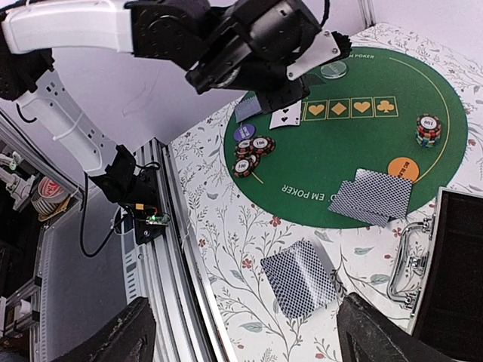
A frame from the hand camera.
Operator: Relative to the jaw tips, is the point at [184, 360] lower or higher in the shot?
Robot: lower
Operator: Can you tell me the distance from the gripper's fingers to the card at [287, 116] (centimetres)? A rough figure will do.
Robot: 44 centimetres
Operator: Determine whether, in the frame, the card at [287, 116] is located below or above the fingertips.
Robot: above
